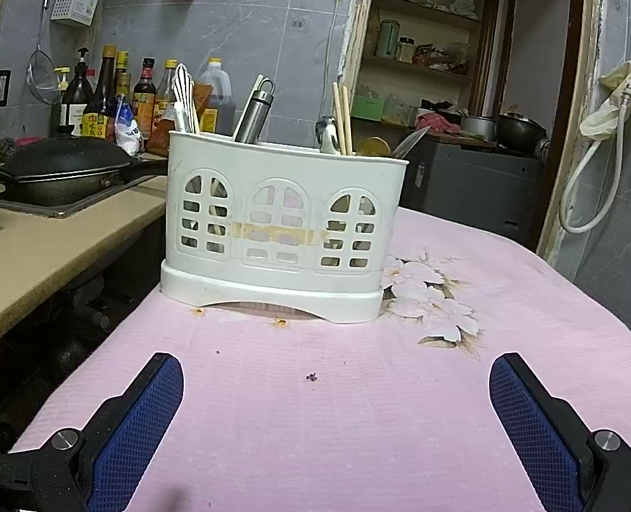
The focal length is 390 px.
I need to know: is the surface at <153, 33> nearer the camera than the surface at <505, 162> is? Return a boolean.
true
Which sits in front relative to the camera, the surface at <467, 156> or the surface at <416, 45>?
the surface at <467, 156>
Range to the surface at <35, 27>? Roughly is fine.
626 millimeters
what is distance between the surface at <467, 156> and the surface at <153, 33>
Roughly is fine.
1131 millimeters
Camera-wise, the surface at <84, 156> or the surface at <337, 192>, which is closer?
the surface at <337, 192>
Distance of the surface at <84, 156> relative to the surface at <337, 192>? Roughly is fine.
494 millimeters
